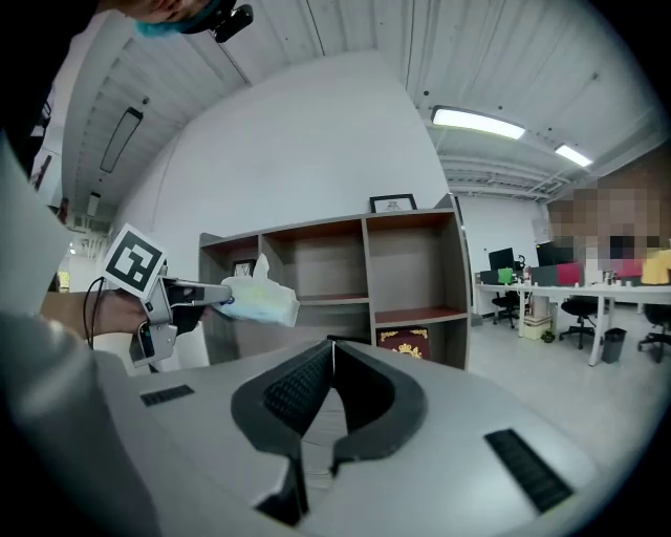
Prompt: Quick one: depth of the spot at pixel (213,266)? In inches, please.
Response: 22.2 inches.

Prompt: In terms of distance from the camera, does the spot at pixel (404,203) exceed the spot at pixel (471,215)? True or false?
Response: False.

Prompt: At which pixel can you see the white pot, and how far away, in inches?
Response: This photo doesn't show any white pot.

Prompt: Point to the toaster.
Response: I can't answer that: there isn't a toaster in the photo.

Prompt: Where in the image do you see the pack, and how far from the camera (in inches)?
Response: (259,301), 9.9 inches

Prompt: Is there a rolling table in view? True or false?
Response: False.

